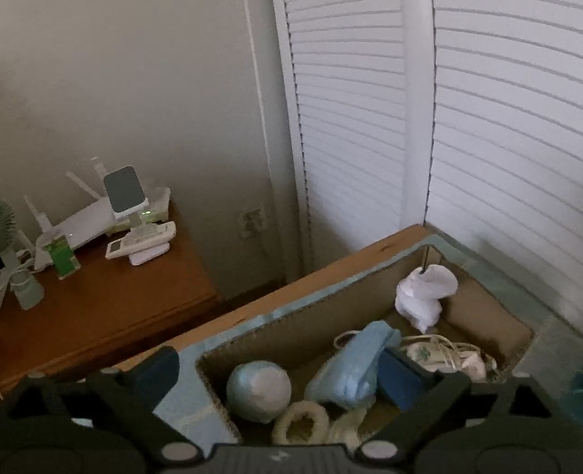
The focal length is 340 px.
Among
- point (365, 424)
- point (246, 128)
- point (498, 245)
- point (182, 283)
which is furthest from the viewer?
point (246, 128)

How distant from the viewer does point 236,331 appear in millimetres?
315

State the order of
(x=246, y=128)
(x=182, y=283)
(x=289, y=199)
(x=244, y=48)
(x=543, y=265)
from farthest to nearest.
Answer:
(x=289, y=199) → (x=246, y=128) → (x=244, y=48) → (x=182, y=283) → (x=543, y=265)

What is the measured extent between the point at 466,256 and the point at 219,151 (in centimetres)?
62.5

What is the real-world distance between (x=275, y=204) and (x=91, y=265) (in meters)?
0.542

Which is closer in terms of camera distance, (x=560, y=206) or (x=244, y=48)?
(x=560, y=206)

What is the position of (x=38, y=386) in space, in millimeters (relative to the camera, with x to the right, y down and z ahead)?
(-75, 42, 72)

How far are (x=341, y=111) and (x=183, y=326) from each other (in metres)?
0.479

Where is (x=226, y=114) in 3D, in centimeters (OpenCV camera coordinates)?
(-15.3, -29.8, 77.6)

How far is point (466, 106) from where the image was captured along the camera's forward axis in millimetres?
340

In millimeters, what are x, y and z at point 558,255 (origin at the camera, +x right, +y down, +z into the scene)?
(292, 12, 286)

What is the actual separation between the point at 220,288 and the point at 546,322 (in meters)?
0.880

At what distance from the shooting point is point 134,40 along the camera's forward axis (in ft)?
1.931

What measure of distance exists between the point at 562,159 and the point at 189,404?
42.5cm

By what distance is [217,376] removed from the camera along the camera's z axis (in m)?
0.231

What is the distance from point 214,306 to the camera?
1.559 ft

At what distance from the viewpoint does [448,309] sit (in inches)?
11.60

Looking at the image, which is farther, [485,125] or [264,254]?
[264,254]

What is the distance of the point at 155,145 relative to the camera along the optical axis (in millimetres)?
722

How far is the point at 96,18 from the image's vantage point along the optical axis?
1.703 ft

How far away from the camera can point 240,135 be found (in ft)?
2.686

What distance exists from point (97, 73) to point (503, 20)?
28.34 inches
